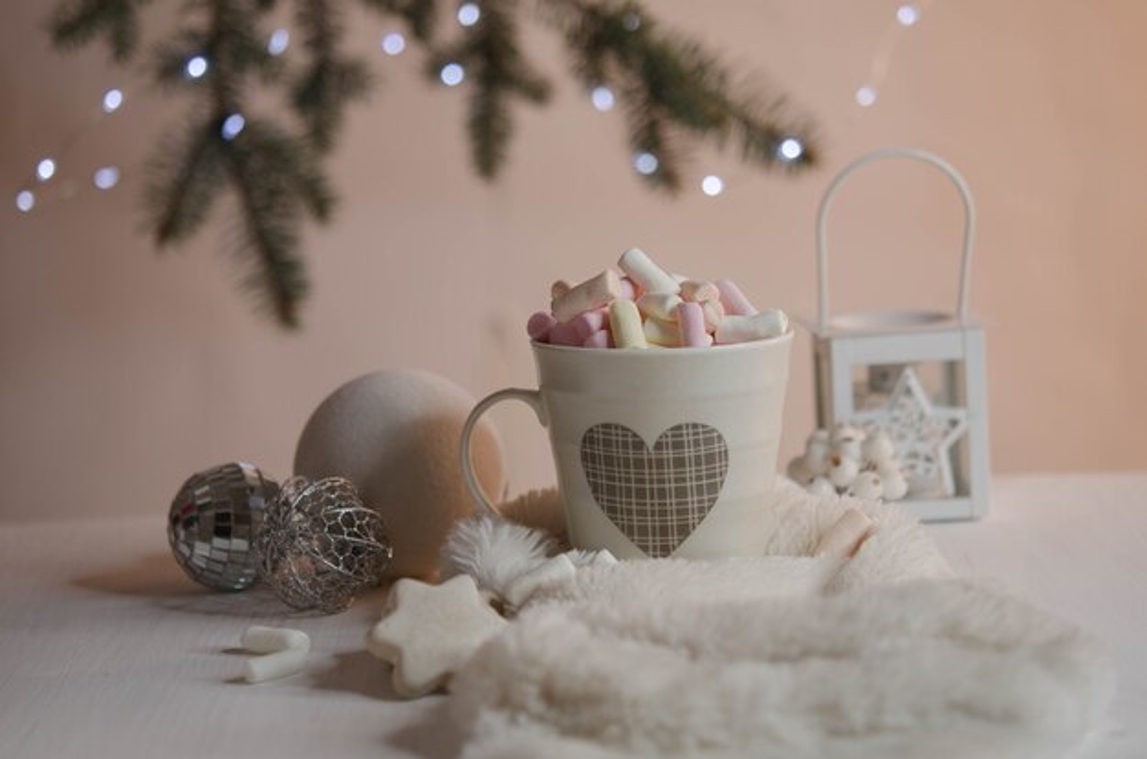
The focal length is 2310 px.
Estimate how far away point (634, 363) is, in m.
0.825
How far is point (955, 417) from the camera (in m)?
1.006
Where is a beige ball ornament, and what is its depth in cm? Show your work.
Position in the image: (402, 457)
Opposite edges: (343, 385), (453, 523)
Span in pixels = sqrt((453 - 343)^2 + (523 - 385)^2) = 176 px
Actual span: about 7.0 cm
Depth = focal length * actual span / span in pixels = 2310 * 7.0 / 176 = 91.9 cm
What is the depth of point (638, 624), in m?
0.736
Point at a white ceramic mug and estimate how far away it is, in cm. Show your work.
Position in the image: (660, 446)
Opposite edges: (466, 428), (774, 457)
Span in pixels = sqrt((774 - 466)^2 + (457 - 428)^2) = 309 px
Actual span: about 11.2 cm
Depth = focal length * actual span / span in pixels = 2310 * 11.2 / 309 = 83.7 cm
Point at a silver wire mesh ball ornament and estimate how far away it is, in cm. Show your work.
Position in the image: (321, 545)
Opposite edges: (308, 481), (332, 613)
Span in pixels = sqrt((332 - 308)^2 + (613 - 481)^2) = 134 px
Actual span: about 5.0 cm
Depth = focal length * actual span / span in pixels = 2310 * 5.0 / 134 = 86.2 cm
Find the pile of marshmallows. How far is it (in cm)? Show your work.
Position in the image: (651, 310)
Opposite edges: (534, 314), (786, 316)
Span in pixels = sqrt((786 - 534)^2 + (316 - 314)^2) = 252 px
Actual span: about 9.3 cm
Depth = focal length * actual span / span in pixels = 2310 * 9.3 / 252 = 85.2 cm
